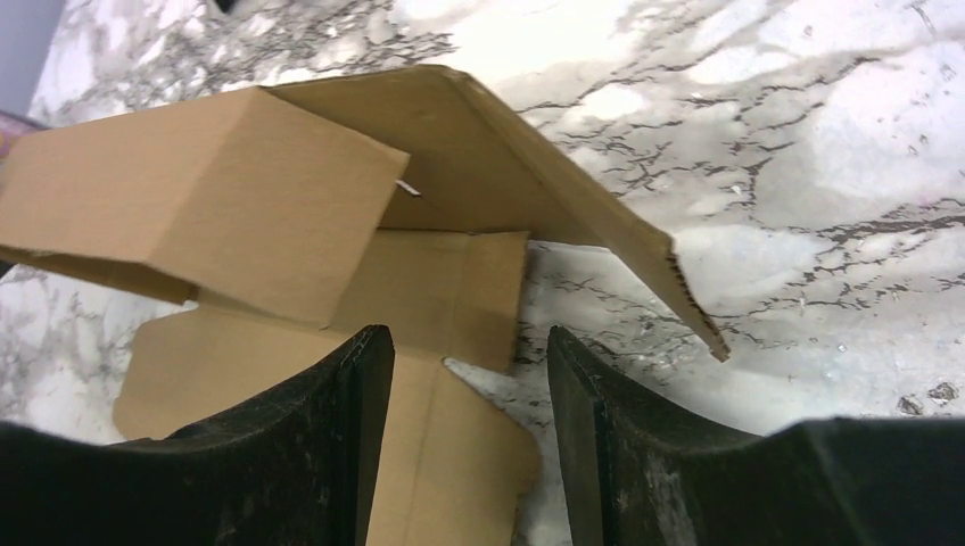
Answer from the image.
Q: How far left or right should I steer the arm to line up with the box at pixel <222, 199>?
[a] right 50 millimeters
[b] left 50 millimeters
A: [b] left 50 millimeters
